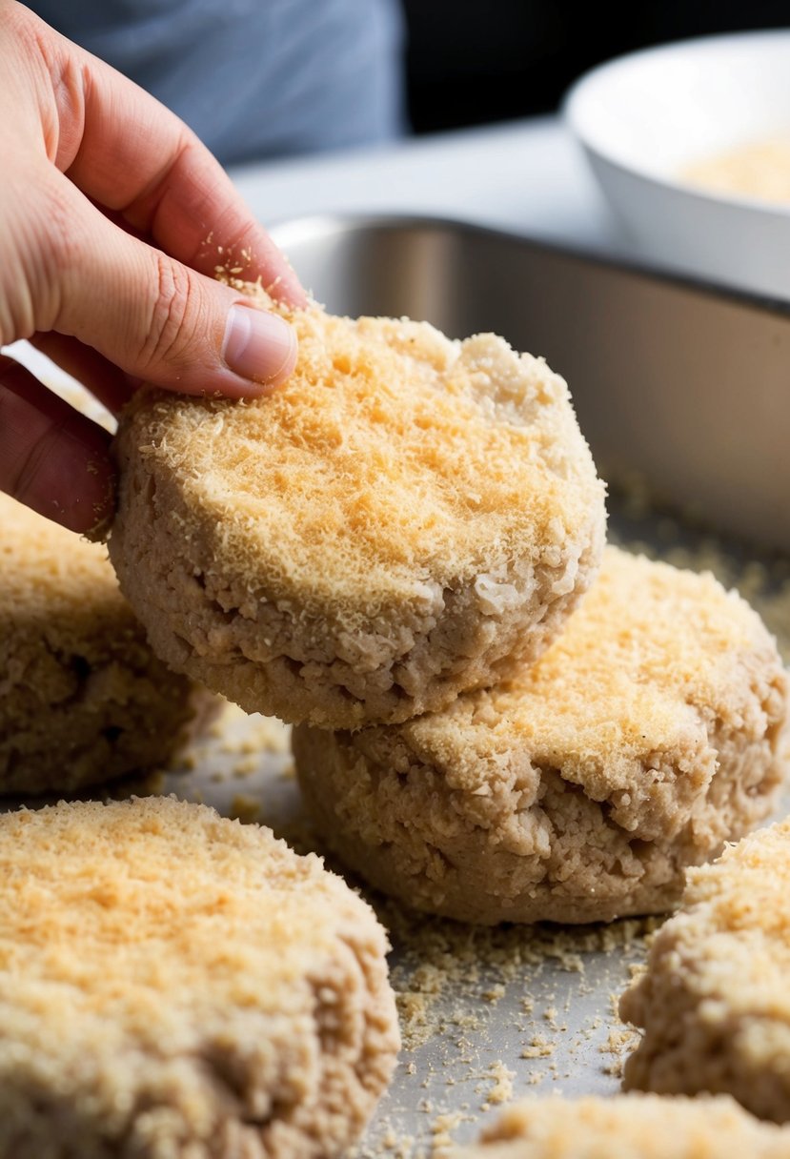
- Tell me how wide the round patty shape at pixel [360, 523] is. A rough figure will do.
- 92 mm
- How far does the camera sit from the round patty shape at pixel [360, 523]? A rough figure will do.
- 389 mm
